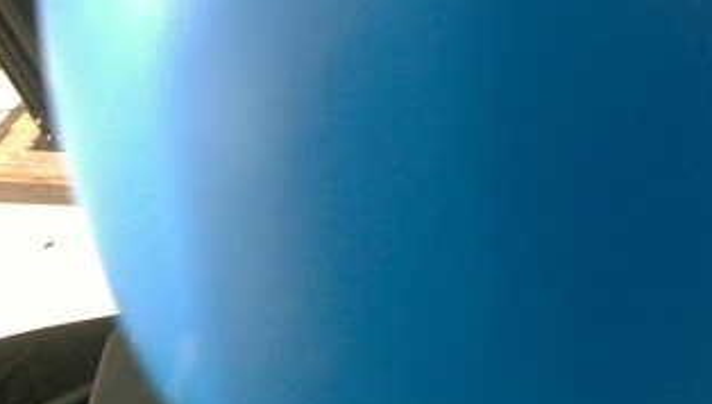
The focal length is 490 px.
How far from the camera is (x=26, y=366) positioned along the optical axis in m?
0.383

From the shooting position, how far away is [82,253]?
1.300 m

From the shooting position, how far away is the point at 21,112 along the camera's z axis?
1773mm

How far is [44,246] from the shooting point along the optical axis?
1329mm

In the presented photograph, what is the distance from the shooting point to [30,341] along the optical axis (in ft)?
1.316

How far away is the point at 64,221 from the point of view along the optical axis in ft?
4.557

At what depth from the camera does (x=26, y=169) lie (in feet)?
5.002

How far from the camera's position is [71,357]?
397 millimetres

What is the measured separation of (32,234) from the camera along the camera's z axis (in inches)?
53.67
